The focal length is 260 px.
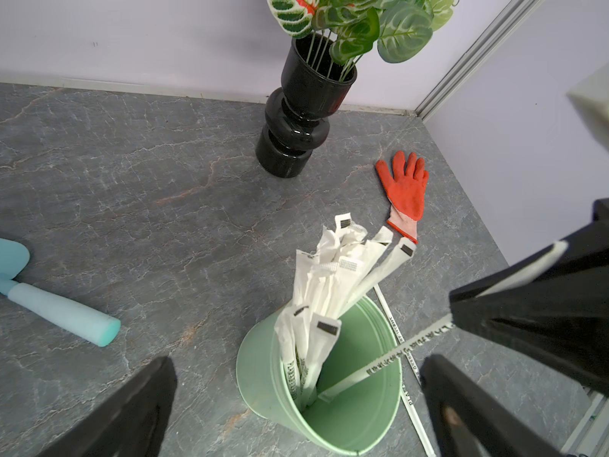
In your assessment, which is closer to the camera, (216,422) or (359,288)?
(359,288)

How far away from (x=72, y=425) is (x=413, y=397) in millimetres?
396

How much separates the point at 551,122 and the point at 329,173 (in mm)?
485

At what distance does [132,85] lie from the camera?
1.306 ft

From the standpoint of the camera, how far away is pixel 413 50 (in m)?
0.280

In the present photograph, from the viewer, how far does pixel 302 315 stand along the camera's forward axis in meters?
0.158

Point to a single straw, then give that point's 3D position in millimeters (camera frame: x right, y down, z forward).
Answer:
(395, 352), at (58, 74, 168)

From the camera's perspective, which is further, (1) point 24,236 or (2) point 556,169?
(2) point 556,169

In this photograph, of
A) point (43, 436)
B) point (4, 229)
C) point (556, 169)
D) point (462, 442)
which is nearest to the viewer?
point (462, 442)

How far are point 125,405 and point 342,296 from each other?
0.122 m

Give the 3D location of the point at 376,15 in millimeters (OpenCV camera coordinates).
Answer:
(58, -162, 209)

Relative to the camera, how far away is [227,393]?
0.283 meters

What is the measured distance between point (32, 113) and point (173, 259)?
261mm

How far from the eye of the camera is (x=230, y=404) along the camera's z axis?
28.0cm

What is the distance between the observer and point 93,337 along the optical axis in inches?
9.17

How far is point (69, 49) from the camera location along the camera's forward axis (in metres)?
0.345

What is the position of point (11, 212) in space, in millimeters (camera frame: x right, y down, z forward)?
(-323, -16, 268)

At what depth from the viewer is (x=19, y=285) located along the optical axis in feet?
0.773
